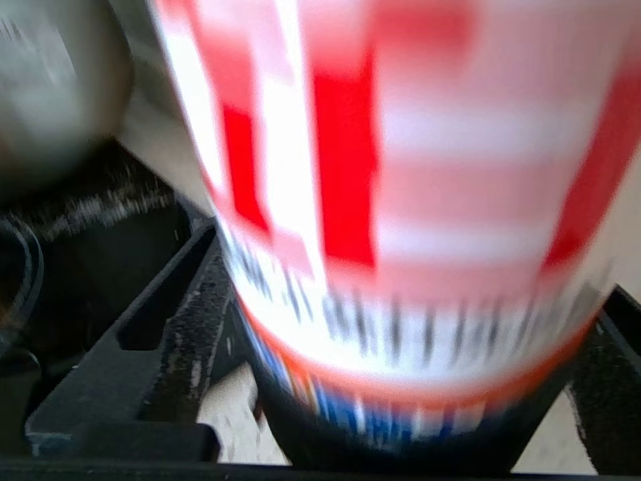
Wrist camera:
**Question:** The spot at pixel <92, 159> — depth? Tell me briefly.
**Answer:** 316 millimetres, roughly.

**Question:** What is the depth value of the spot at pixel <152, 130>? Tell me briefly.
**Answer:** Maybe 349 millimetres.

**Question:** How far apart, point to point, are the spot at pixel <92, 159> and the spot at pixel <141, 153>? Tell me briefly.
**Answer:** I get 33 millimetres.

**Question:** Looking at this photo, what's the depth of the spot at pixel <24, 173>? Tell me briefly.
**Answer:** Approximately 276 millimetres.

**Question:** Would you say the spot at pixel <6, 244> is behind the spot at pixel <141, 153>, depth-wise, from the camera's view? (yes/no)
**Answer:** no

